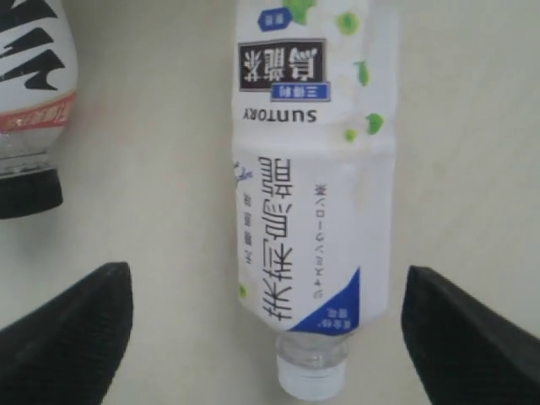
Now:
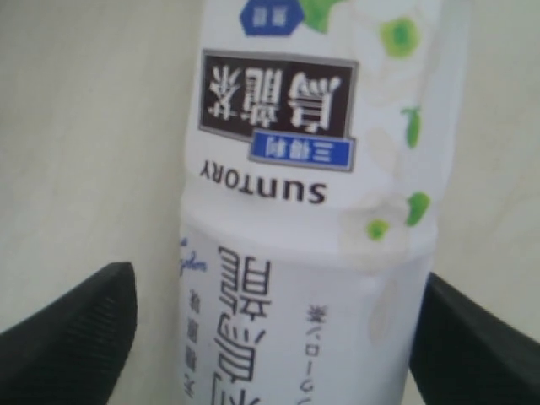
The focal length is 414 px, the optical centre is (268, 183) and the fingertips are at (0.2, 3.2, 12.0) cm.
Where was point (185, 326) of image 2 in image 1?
[242, 219]
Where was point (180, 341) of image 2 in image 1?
[239, 233]
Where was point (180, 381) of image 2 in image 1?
[243, 257]
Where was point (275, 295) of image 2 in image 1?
[294, 180]
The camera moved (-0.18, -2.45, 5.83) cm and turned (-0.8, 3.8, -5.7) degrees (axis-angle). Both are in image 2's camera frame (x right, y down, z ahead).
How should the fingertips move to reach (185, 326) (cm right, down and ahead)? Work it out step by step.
In image 1: (242, 219)
Lens distortion: small
With the camera's turn undone = (242, 219) rotated by (0.8, -3.8, 5.7) degrees = (211, 209)
Shift in y = 209 - 326 = -117 px
Pixels from centre = 209 - 183 = 26 px
Depth = (focal length × move down - pixels from centre × move ahead) / shift = (414 × (-2.45) - 26 × 5.83) / (-117) = (-1014.3 - 151.58) / (-117) = -1165.88 / (-117) = 10.0 cm
Right of the camera = (x - centre x) × depth / focal length = (185 - 268) × 10.0 / 414 = -2.0 cm
Down from the camera = (y - centre y) × depth / focal length = (326 - 183) × 10.0 / 414 = 3.5 cm
From the fingertips = (right, down, depth) - fingertips = (-2.0, 3.5, 10.0) - (0.2, 3.2, 12.0) = (-2.2, 0.3, -2.0) cm
Is that point where the fingertips would close? maybe
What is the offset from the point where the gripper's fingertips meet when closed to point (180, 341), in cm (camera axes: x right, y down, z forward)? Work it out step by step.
In image 1: (239, 233)
Lens distortion: small
With the camera's turn undone = (239, 233) rotated by (0.8, -3.8, 5.7) degrees = (207, 223)
Shift in y = 223 - 341 = -118 px
Pixels from centre = 223 - 183 = 40 px
Depth = (focal length × move down - pixels from centre × move ahead) / shift = (414 × (-2.45) - 40 × 5.83) / (-118) = (-1014.3 - 233.2) / (-118) = -1247.5 / (-118) = 10.6 cm
Right of the camera = (x - centre x) × depth / focal length = (180 - 268) × 10.6 / 414 = -2.3 cm
Down from the camera = (y - centre y) × depth / focal length = (341 - 183) × 10.6 / 414 = 4.0 cm
From the fingertips = (right, down, depth) - fingertips = (-2.3, 4.0, 10.6) - (0.2, 3.2, 12.0) = (-2.5, 0.8, -1.4) cm
Is that point where the fingertips would close? maybe
